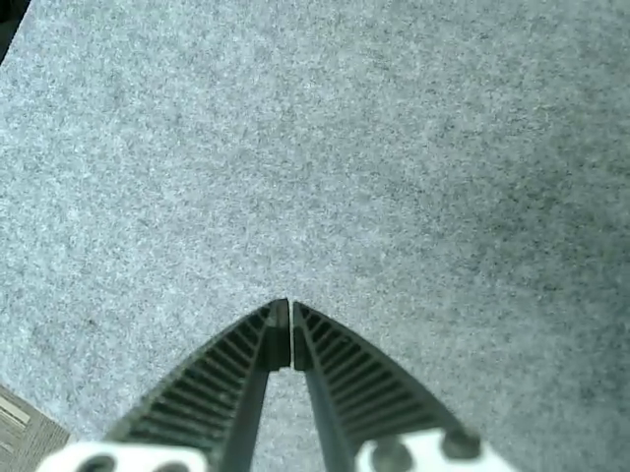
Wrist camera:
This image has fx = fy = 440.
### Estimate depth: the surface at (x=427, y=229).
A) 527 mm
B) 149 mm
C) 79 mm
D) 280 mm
D) 280 mm

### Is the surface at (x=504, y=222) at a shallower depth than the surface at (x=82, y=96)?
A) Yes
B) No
A) Yes

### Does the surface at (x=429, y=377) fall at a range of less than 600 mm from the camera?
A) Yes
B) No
A) Yes

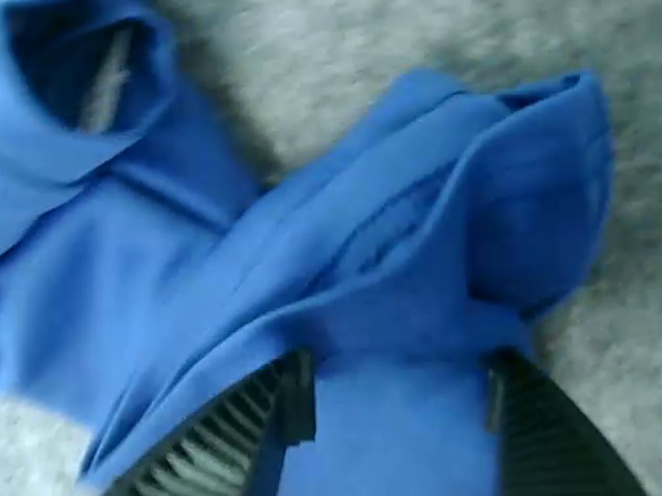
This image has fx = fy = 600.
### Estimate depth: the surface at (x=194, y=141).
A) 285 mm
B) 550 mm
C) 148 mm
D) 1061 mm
C) 148 mm

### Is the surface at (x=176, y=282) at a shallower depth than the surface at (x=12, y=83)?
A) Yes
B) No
B) No

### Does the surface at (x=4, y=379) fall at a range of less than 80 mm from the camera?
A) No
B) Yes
A) No

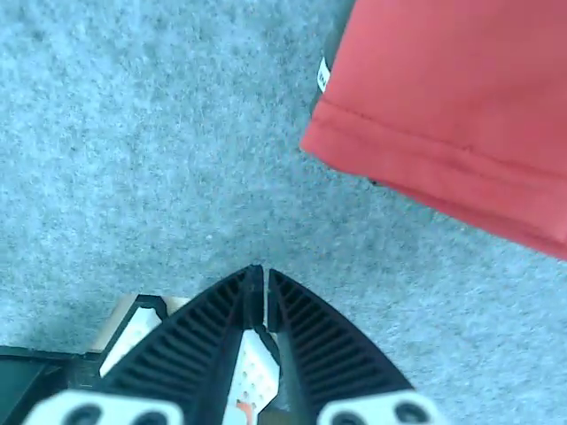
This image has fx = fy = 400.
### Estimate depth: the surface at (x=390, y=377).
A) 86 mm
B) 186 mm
A) 86 mm

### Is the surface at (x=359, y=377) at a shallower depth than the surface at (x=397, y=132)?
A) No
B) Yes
B) Yes

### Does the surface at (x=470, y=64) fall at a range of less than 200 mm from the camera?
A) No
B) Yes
B) Yes

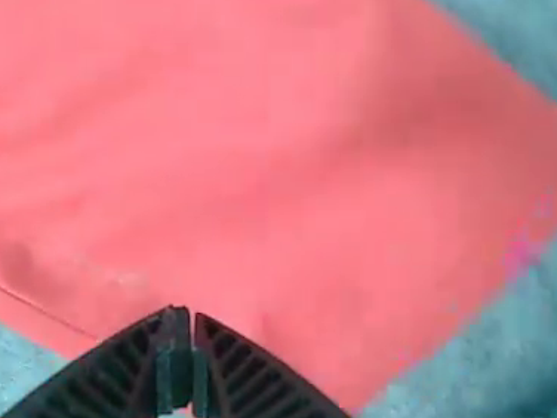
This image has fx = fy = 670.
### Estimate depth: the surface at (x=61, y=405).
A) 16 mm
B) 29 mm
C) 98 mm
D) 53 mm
C) 98 mm

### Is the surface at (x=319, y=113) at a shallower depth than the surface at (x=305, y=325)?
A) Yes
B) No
A) Yes

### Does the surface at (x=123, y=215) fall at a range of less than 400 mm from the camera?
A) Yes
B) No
A) Yes

